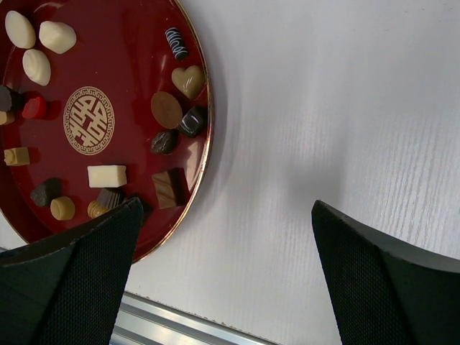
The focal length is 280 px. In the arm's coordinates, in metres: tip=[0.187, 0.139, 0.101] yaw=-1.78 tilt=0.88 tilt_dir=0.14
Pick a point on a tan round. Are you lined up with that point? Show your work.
Tan round: pixel (88, 111)
Spot straight below the gripper: (268, 187)
Gap right in the image ≈ -0.188 m
Gap up in the image ≈ 0.070 m
Image right, in the arm's axes = (cos(yaw), sin(yaw)) = (cos(-1.78), sin(-1.78)) = (-0.208, -0.978)
Image up, in the arm's axes = (-sin(yaw), cos(yaw)) = (0.978, -0.208)
Move = gap right × image right + gap up × image up = -0.188 × (-0.208, -0.978) + 0.070 × (0.978, -0.208) = (0.108, 0.169) m
Goal = tip + move = (0.187, 0.139) + (0.108, 0.169) = (0.295, 0.308) m
Length of the move = √(0.108² + 0.169²) = 0.201 m
Lined up (within 0.02 m)? 0.201 ≥ 0.02, so no
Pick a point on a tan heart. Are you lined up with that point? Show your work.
Tan heart: pixel (189, 80)
Spot straight below the gripper: (268, 187)
Gap right in the image ≈ -0.065 m
Gap up in the image ≈ 0.087 m
Image right, in the arm's axes = (cos(yaw), sin(yaw)) = (cos(-1.78), sin(-1.78)) = (-0.208, -0.978)
Image up, in the arm's axes = (-sin(yaw), cos(yaw)) = (0.978, -0.208)
Move = gap right × image right + gap up × image up = -0.065 × (-0.208, -0.978) + 0.087 × (0.978, -0.208) = (0.099, 0.045) m
Goal = tip + move = (0.187, 0.139) + (0.099, 0.045) = (0.286, 0.184) m
Length of the move = √(0.099² + 0.045²) = 0.109 m
Lined up (within 0.02 m)? 0.109 ≥ 0.02, so no
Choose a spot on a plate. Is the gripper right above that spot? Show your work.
Plate: pixel (120, 61)
Spot straight below the gripper: (268, 187)
Gap right in the image ≈ -0.145 m
Gap up in the image ≈ 0.115 m
Image right, in the arm's axes = (cos(yaw), sin(yaw)) = (cos(-1.78), sin(-1.78)) = (-0.208, -0.978)
Image up, in the arm's axes = (-sin(yaw), cos(yaw)) = (0.978, -0.208)
Move = gap right × image right + gap up × image up = -0.145 × (-0.208, -0.978) + 0.115 × (0.978, -0.208) = (0.143, 0.118) m
Goal = tip + move = (0.187, 0.139) + (0.143, 0.118) = (0.330, 0.257) m
Length of the move = √(0.143² + 0.118²) = 0.185 m
Lined up (within 0.02 m)? 0.185 ≥ 0.02, so no
